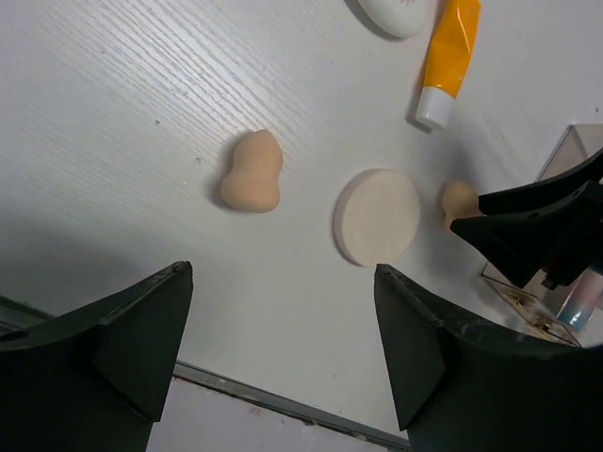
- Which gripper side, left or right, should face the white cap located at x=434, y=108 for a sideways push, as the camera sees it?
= right
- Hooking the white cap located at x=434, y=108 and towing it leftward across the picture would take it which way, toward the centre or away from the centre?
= toward the centre
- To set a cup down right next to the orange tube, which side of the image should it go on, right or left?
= right
